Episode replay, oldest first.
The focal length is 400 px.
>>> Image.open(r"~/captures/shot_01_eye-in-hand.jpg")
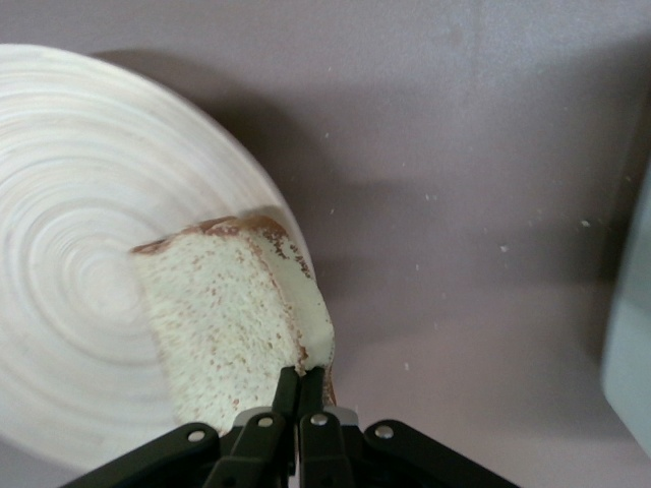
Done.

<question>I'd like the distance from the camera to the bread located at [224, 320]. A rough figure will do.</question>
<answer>roughly 178 millimetres</answer>
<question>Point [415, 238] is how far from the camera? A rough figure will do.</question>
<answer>roughly 245 millimetres</answer>
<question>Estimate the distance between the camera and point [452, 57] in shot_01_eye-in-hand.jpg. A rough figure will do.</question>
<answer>roughly 205 millimetres</answer>
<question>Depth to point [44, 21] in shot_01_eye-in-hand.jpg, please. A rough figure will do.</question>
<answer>roughly 217 millimetres</answer>
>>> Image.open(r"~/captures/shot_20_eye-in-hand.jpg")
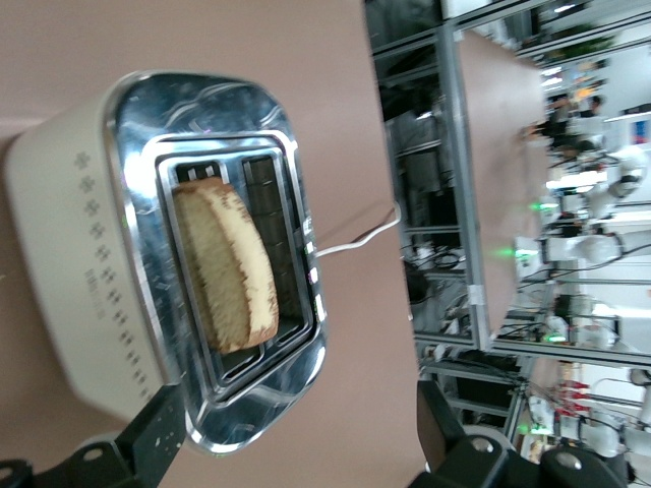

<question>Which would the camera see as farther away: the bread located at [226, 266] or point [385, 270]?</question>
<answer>point [385, 270]</answer>
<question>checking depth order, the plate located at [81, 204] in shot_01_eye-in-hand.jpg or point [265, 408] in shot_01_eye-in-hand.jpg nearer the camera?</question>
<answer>point [265, 408] in shot_01_eye-in-hand.jpg</answer>
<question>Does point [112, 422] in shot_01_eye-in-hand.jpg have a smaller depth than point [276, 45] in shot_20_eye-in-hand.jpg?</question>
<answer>yes</answer>
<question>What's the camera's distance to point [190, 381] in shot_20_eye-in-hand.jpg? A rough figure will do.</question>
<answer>roughly 227 millimetres</answer>
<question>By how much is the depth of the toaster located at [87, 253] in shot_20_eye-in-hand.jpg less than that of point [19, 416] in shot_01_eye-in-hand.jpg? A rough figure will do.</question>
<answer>72 millimetres</answer>
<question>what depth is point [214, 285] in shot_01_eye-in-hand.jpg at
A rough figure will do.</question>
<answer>roughly 182 millimetres</answer>
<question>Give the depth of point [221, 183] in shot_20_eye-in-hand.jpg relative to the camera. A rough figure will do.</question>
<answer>roughly 221 millimetres</answer>
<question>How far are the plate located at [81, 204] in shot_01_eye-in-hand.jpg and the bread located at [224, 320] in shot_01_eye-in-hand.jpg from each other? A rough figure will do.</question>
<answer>roughly 144 millimetres</answer>
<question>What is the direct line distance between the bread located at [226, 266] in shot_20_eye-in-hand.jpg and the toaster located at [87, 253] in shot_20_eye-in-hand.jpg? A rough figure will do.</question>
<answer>roughly 88 millimetres</answer>
